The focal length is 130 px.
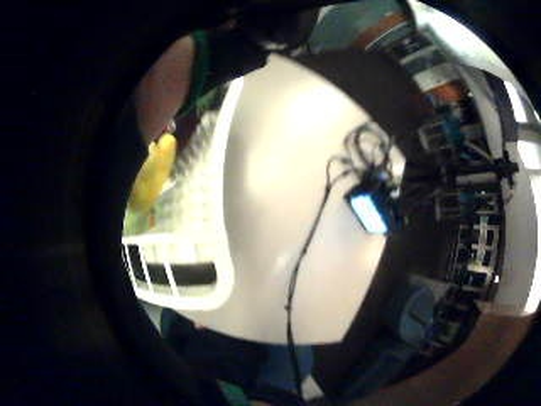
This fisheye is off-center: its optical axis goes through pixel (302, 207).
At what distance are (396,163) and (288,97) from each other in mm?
454

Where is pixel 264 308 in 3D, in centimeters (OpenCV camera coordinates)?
(-8.7, 23.1, 23.4)

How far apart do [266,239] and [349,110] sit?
0.495 meters

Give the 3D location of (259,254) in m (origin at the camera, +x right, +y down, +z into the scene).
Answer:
(-0.090, 0.098, 0.250)

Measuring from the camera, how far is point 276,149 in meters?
0.282

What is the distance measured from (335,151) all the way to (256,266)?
1.140ft

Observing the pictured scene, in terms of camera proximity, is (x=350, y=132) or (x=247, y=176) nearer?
(x=247, y=176)

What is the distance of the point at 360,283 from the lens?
1.046 ft

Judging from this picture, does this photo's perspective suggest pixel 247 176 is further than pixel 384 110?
No

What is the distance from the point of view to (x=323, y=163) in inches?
12.44

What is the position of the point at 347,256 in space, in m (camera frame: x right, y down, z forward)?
(0.118, 0.128, 0.313)

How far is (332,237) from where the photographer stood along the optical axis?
30.5cm

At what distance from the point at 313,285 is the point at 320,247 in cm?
9.3

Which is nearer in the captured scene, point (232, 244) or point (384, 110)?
point (232, 244)

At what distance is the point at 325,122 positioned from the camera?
33.2cm

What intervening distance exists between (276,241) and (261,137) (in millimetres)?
242

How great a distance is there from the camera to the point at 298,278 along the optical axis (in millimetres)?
267

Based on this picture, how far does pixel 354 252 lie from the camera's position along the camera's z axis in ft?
1.053

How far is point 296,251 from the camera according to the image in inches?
10.79

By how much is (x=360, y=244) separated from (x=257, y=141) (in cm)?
37.8

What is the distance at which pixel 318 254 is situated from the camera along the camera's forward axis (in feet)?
0.950
